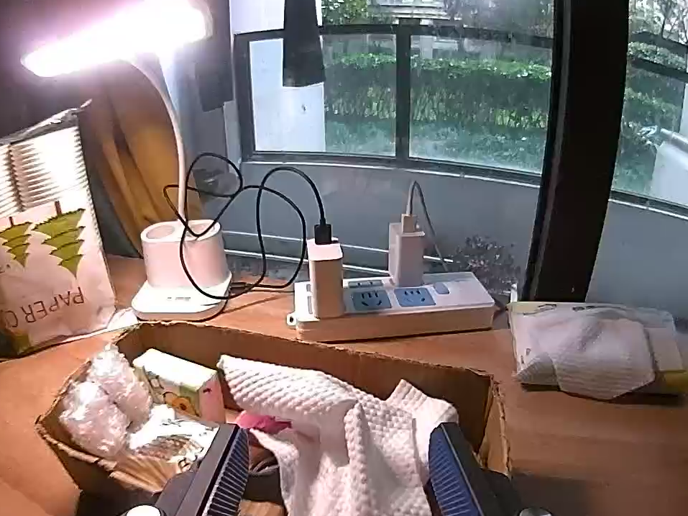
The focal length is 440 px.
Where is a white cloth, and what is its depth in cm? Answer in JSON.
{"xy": [354, 450], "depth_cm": 20.1}
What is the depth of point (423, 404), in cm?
24.9
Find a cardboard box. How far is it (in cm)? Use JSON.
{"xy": [474, 392], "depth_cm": 26.0}
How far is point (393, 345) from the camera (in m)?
0.40
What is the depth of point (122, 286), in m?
0.49
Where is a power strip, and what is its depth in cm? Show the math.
Pixel: (450, 301)
Opposite edges: (292, 313), (493, 301)
Size in the image = √((493 - 292)² + (313 - 301)²) = 201 px
Real size ≈ 19.2 cm
Distance from the camera = focal length · real size / size in the image = 440 · 19.2 / 201 = 42.0 cm
